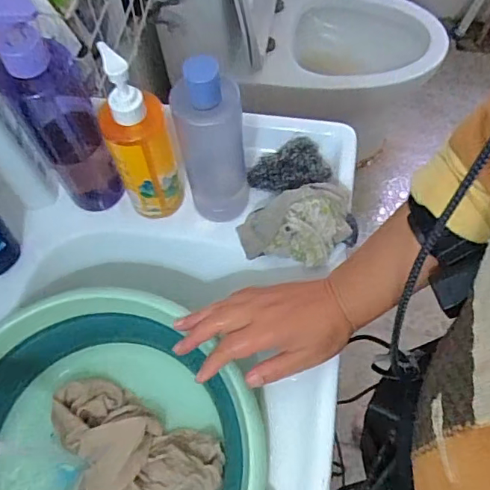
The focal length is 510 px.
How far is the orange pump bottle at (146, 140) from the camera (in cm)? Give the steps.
Endpoints: (105, 43), (155, 218)
Physical size ≈ 18.2 cm
Apparent size = √((155 − 105)² + (218 − 43)²) = 182 px
Depth = focal length × physical size / apparent size = 510 × 18.2 / 182 = 51.0 cm
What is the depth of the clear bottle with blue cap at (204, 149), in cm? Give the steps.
Endpoints: (198, 56), (223, 222)
Physical size ≈ 16.5 cm
Apparent size = √((223 − 198)² + (222 − 56)²) = 168 px
Depth = focal length × physical size / apparent size = 510 × 16.5 / 168 = 50.1 cm
